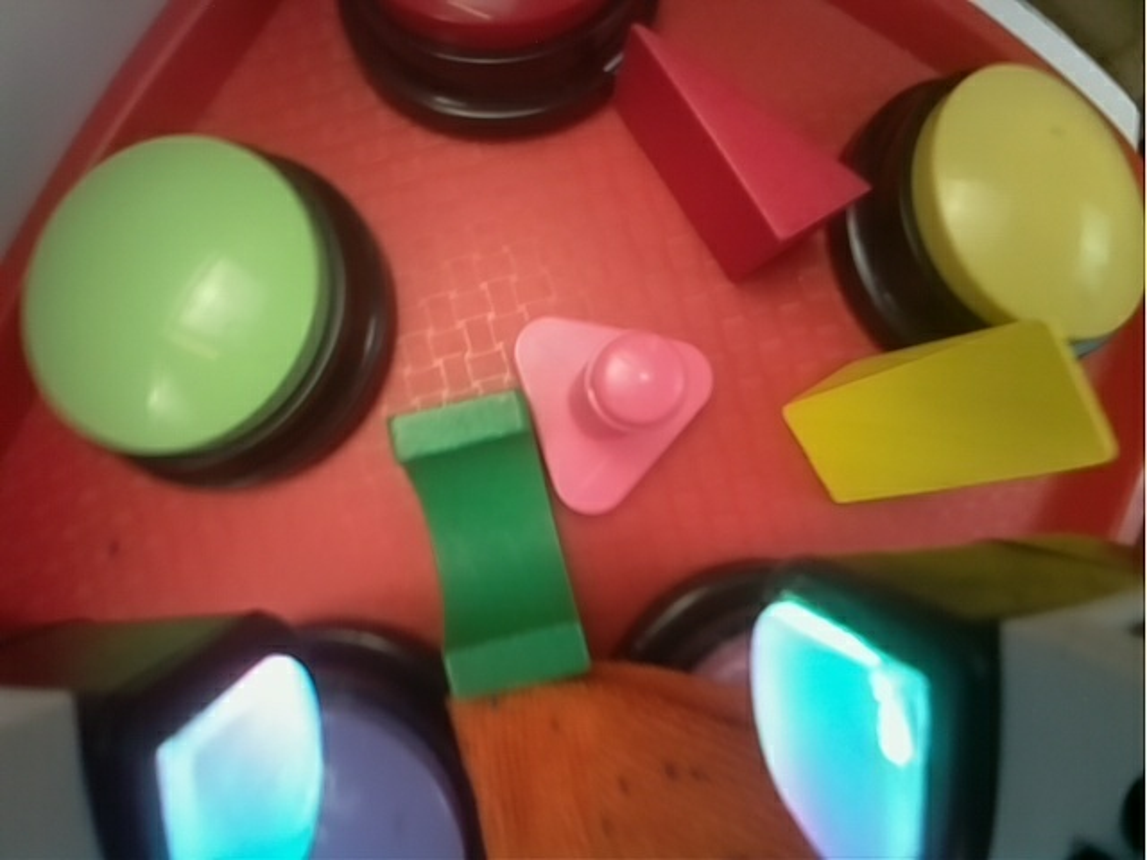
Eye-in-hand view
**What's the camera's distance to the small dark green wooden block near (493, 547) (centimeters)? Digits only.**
13.9

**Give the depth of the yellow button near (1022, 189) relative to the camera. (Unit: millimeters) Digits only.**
123

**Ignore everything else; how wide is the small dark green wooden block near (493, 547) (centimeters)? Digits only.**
2.9

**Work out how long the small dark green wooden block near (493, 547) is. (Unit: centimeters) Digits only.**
6.2

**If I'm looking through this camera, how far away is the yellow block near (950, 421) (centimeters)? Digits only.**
12.0

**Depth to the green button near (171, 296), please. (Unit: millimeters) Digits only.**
123

